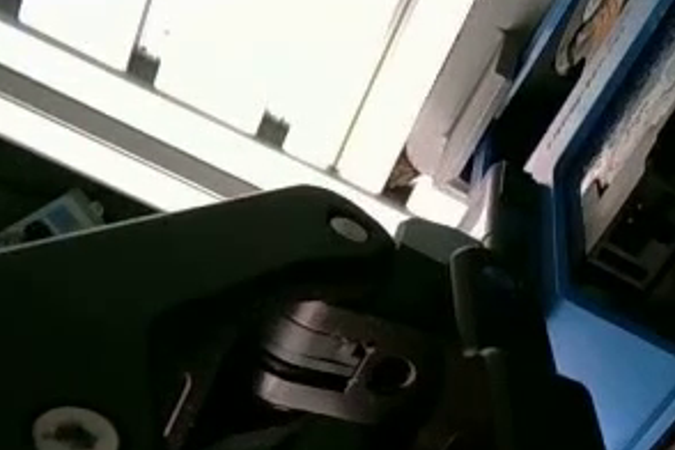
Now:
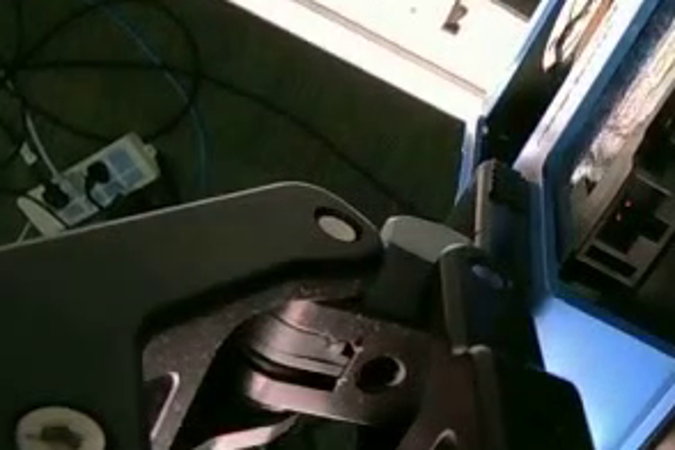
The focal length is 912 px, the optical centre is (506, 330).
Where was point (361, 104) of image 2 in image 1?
hidden
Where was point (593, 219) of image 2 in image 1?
moved
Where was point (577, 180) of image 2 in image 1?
moved
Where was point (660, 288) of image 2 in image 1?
moved
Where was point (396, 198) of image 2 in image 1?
hidden
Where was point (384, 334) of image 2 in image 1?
moved
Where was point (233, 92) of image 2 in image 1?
hidden
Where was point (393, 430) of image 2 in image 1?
on the gripper
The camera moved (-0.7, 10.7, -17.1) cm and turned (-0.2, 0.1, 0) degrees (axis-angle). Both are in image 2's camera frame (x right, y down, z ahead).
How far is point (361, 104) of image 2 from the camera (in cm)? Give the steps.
Match in image 1: hidden, so can't triangulate
Depth: about 131.6 cm
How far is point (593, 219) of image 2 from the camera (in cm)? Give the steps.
Match in image 1: it moved, so can't triangulate
Depth: about 13.2 cm
